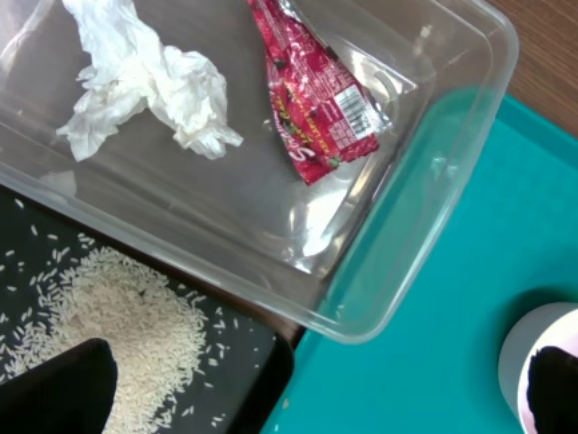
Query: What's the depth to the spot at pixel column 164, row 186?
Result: about 0.306 m
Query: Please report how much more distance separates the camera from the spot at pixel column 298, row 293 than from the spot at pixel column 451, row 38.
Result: about 0.068 m
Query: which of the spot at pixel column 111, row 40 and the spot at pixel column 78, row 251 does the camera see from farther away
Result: the spot at pixel column 78, row 251
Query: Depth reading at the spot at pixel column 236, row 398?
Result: about 0.319 m
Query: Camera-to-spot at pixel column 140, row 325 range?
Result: about 0.310 m
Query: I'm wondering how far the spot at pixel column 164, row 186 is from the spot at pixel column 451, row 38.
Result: about 0.208 m
